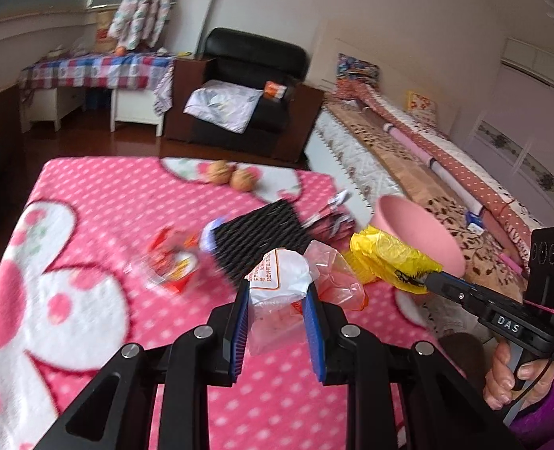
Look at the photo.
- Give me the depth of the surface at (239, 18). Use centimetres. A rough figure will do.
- 152 cm
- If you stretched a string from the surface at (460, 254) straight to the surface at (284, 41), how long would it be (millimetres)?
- 2125 mm
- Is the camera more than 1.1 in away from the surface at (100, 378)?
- yep
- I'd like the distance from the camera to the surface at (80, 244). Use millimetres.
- 220 mm
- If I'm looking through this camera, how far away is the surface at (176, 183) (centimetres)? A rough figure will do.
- 36 cm
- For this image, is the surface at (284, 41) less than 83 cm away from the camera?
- nope
